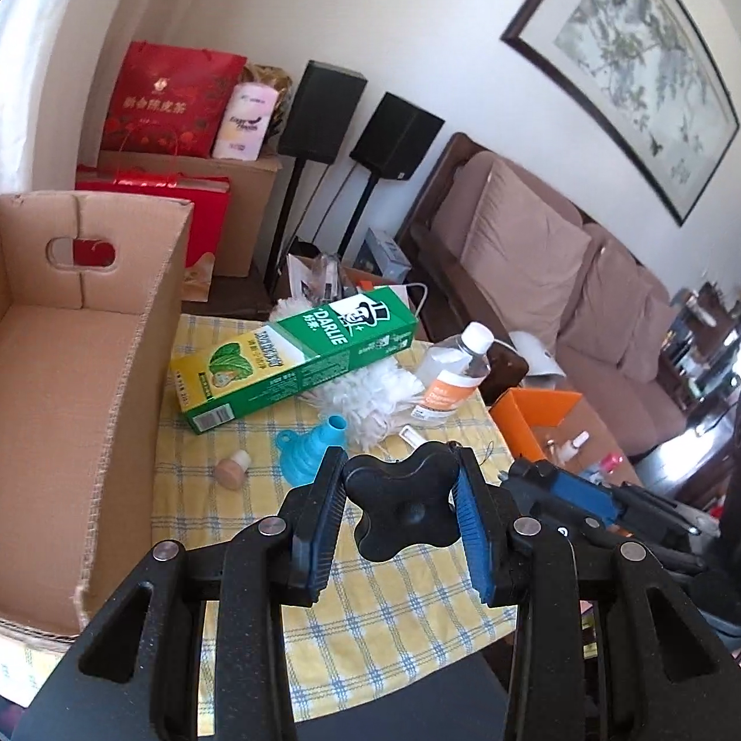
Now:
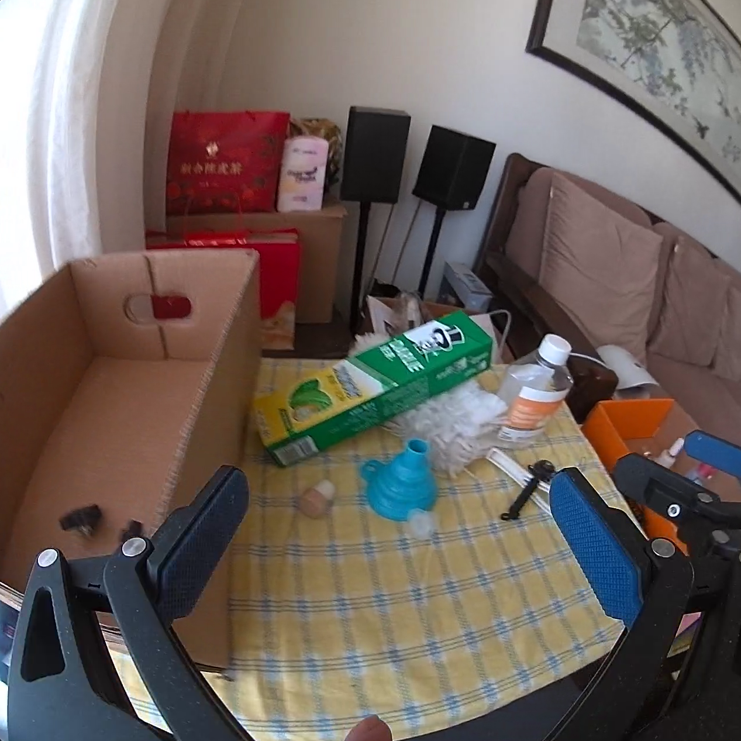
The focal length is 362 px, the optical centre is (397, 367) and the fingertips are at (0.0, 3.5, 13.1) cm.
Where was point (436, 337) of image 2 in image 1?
[361, 311]
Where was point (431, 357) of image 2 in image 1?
[355, 330]
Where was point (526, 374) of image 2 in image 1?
[446, 358]
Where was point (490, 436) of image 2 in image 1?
[404, 414]
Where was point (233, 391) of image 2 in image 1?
[155, 352]
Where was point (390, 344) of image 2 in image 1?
[315, 314]
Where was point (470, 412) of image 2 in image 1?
[387, 389]
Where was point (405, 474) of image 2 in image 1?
[323, 449]
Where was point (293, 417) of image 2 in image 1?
[213, 382]
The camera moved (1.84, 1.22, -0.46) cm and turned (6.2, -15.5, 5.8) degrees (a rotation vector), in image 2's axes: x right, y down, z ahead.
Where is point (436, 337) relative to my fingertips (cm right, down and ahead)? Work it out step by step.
In image 1: (361, 311)
Lens distortion: small
With the camera's turn undone = (361, 311) rotated by (-6.2, 15.5, -5.8) degrees = (456, 349)
Parallax in x = 456 - 436 = 20 px
Pixels from centre = 456 - 397 = 59 px
Depth = (focal length · move right - pixels from centre · move ahead) / parallax = (362 · 1.84 - 59 · (-0.46)) / 20 = (666.08 - (-27.14)) / 20 = 693.22 / 20 = 34.7 cm
Right of the camera = (x - centre x) · depth / focal length = (436 - 397) · 34.7 / 362 = 3.7 cm
Down from the camera = (y - centre y) · depth / focal length = (337 - 367) · 34.7 / 362 = -2.9 cm
Offset = (right, down, depth) - fingertips = (3.7, -2.9, 34.7) - (0.0, 3.5, 13.1) = (3.7, -6.4, 21.6) cm
Between the fingers? no
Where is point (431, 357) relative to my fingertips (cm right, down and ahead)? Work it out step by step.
In image 1: (355, 330)
Lens distortion: small
With the camera's turn undone = (355, 330) rotated by (-6.2, 15.5, -5.8) degrees = (452, 369)
Parallax in x = 452 - 431 = 21 px
Pixels from centre = 452 - 397 = 55 px
Depth = (focal length · move right - pixels from centre · move ahead) / parallax = (362 · 1.84 - 55 · (-0.46)) / 21 = (666.08 - (-25.3)) / 21 = 691.38 / 21 = 32.9 cm
Right of the camera = (x - centre x) · depth / focal length = (431 - 397) · 32.9 / 362 = 3.1 cm
Down from the camera = (y - centre y) · depth / focal length = (357 - 367) · 32.9 / 362 = -0.9 cm
Offset = (right, down, depth) - fingertips = (3.1, -0.9, 32.9) - (0.0, 3.5, 13.1) = (3.1, -4.4, 19.8) cm
Between the fingers? no
